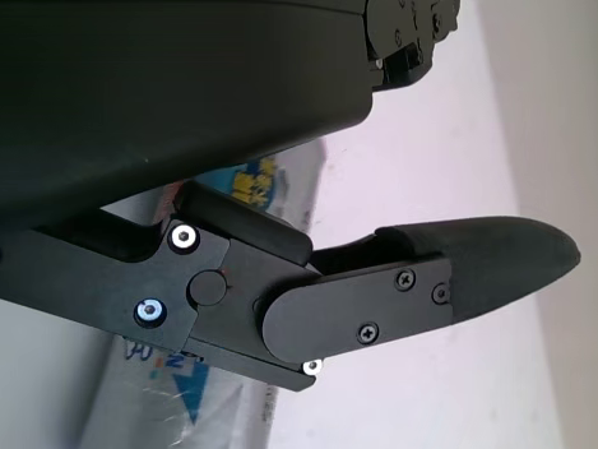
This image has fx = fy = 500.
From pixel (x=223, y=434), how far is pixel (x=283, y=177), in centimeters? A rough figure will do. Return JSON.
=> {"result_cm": 6}
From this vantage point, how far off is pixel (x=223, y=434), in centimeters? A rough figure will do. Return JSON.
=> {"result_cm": 10}
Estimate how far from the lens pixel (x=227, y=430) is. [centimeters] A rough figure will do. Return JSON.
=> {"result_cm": 10}
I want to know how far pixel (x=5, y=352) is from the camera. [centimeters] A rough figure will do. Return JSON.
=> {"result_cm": 11}
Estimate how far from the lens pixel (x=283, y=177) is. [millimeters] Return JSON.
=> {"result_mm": 120}
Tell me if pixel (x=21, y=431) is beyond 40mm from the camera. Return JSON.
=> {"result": true}
